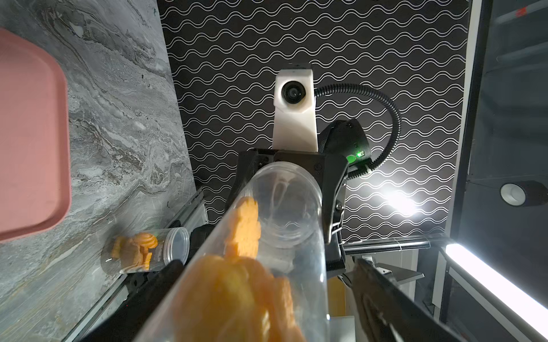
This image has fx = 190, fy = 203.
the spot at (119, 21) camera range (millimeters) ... 400
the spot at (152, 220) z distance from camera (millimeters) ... 452
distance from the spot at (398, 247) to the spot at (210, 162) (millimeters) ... 775
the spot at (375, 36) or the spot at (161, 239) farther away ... spot at (375, 36)
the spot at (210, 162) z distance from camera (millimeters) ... 706
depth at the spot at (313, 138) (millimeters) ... 195
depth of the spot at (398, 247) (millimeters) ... 733
